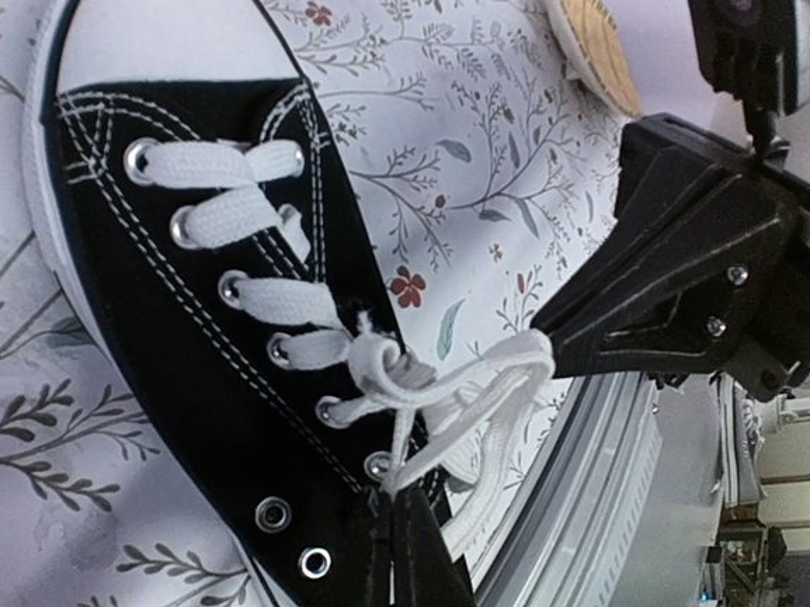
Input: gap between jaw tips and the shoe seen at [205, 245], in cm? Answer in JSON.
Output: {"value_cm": 7}
